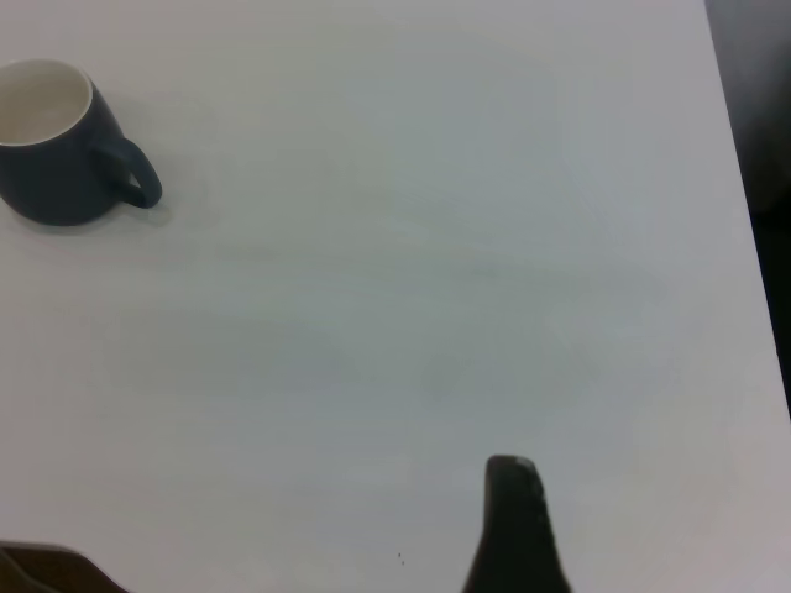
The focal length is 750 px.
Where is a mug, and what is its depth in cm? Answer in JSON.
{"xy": [57, 150], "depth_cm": 49.0}
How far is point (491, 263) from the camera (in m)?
0.549
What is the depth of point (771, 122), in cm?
96.9
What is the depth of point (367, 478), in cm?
47.2
